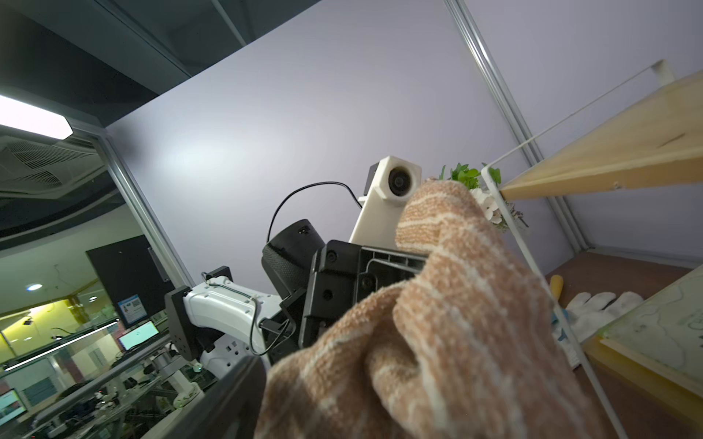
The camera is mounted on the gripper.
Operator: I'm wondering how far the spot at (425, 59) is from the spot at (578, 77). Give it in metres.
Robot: ~0.353 m
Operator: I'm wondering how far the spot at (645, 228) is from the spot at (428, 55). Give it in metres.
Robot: ~0.635 m
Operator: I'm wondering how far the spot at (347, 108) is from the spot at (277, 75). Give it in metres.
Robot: ~0.223 m
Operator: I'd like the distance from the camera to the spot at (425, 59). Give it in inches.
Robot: ~27.3 in
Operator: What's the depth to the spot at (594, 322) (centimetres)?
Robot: ~45.8 cm
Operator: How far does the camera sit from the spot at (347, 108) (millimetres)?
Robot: ~709 mm
